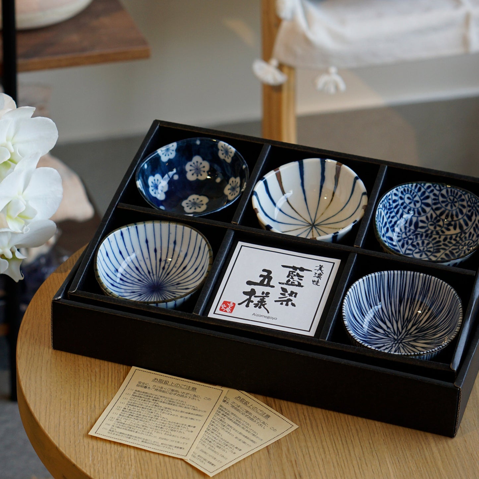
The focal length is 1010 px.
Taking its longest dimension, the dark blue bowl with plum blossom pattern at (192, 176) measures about 4.1 inches.
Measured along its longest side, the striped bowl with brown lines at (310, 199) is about 4.1 inches.
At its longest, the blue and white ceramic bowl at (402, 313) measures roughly 3.8 inches.
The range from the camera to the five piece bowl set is 36.5 inches.
